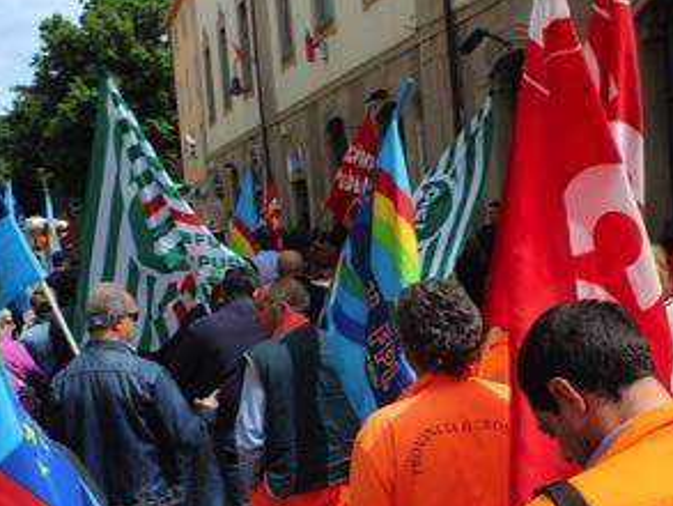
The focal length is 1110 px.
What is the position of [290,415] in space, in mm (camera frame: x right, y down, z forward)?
(-199, 701, 4796)

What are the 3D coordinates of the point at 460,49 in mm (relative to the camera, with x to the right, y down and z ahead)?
(1440, -2348, 13085)

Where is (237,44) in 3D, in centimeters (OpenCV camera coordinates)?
(-231, -485, 2656)

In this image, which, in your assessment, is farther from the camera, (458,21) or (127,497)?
(458,21)

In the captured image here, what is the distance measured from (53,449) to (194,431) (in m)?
1.94

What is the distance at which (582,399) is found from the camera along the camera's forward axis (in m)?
1.92

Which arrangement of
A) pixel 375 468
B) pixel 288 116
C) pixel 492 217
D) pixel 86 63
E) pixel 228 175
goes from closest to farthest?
pixel 375 468 → pixel 492 217 → pixel 288 116 → pixel 228 175 → pixel 86 63

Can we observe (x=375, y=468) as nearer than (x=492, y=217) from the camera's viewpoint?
Yes

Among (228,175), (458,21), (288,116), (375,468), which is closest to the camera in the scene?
(375,468)

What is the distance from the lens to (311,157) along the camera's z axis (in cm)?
2130

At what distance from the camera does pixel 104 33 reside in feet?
158

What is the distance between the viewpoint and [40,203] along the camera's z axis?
192ft

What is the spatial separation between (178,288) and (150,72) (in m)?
43.6

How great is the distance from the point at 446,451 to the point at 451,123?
11867mm

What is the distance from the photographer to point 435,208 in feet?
24.9

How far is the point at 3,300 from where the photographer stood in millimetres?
5131

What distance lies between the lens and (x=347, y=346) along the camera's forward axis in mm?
4594

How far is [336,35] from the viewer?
62.8ft

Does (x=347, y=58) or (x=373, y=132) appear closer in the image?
(x=373, y=132)

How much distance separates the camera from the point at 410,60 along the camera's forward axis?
15.7 metres

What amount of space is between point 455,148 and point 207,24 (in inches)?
935

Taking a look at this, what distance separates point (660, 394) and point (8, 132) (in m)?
53.2

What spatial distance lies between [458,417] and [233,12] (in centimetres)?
2457
